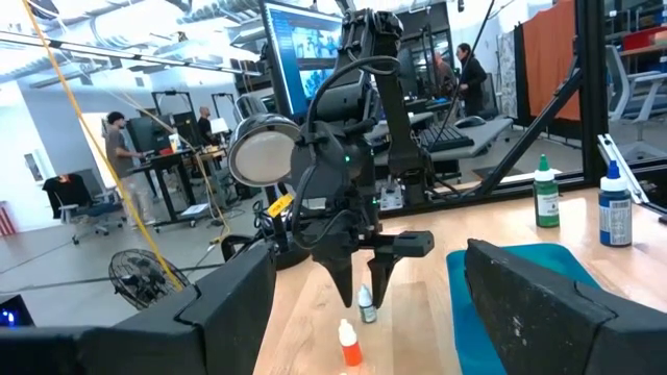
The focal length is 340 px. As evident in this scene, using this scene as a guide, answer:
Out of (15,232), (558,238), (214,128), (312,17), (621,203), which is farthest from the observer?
(15,232)

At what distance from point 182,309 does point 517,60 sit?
4254 mm

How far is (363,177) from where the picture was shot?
393 millimetres

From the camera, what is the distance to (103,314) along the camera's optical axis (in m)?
2.24

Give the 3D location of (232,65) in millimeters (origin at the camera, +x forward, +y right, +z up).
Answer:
(4844, -1492, 1813)

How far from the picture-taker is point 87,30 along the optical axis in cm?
403.4

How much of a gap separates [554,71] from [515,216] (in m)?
3.41

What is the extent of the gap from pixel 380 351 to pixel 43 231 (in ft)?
20.33

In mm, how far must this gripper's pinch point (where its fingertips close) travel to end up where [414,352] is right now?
298

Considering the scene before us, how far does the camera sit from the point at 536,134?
686 mm

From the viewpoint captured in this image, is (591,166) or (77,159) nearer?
(591,166)

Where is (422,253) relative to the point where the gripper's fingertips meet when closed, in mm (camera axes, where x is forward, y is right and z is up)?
(253, 82, -48)

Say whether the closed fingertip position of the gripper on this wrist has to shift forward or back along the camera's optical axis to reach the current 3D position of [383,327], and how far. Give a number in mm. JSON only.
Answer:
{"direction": "forward", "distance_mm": 296}

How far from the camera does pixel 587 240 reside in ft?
1.63

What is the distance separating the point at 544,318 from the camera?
70mm

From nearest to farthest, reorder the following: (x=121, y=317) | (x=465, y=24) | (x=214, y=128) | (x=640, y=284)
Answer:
(x=640, y=284), (x=121, y=317), (x=214, y=128), (x=465, y=24)

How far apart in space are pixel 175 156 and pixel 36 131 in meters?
2.65

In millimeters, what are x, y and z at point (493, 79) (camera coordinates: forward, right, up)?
(3916, 1834, 1299)

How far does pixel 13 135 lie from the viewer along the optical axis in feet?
14.90

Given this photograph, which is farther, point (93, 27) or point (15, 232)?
point (15, 232)

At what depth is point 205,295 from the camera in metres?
0.07

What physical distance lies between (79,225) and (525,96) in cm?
566.2

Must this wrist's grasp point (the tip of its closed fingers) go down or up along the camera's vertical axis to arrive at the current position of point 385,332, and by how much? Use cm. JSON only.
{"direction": "down", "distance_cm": 14.8}

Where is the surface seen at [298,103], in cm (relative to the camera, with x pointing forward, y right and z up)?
(123.7, -13.9, 32.0)

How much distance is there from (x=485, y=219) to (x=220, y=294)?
66.0 centimetres

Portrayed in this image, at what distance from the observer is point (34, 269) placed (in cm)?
347.9

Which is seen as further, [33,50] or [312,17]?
[33,50]
